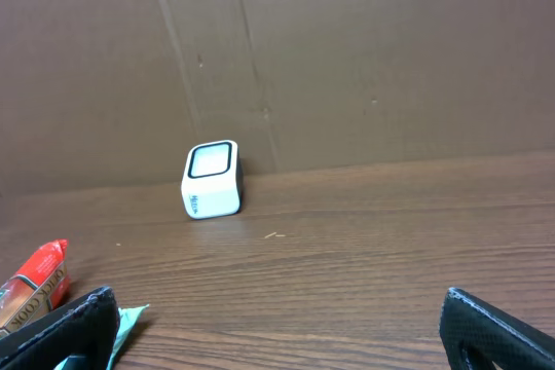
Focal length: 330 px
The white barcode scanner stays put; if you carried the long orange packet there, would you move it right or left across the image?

Right

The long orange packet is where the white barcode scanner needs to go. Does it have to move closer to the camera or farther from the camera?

Closer

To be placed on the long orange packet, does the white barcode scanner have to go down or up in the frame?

Down

